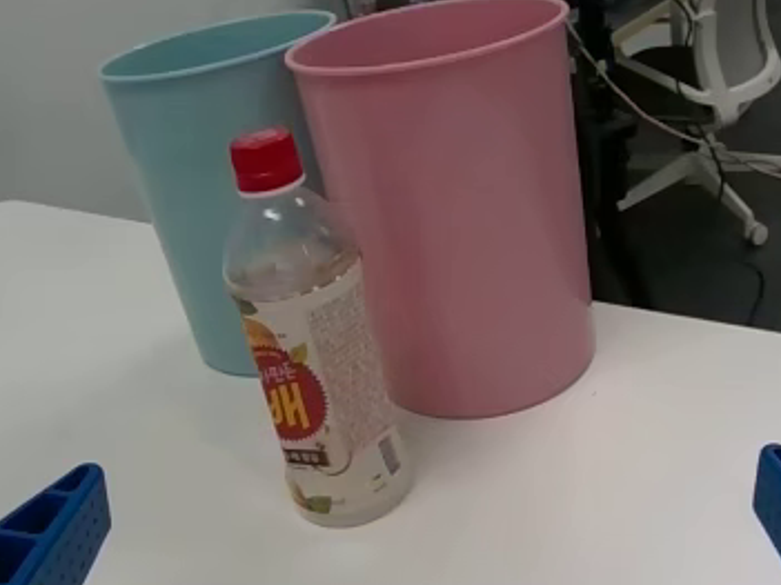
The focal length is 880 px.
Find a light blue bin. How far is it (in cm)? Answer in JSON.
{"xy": [181, 110], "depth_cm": 52.8}
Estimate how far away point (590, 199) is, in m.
1.155
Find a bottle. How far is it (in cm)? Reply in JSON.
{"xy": [297, 283], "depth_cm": 40.7}
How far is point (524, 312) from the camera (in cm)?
50.0
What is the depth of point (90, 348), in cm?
69.5
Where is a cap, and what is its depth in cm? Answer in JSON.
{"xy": [268, 161], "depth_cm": 40.1}
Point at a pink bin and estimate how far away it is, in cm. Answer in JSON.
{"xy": [457, 161], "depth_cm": 45.4}
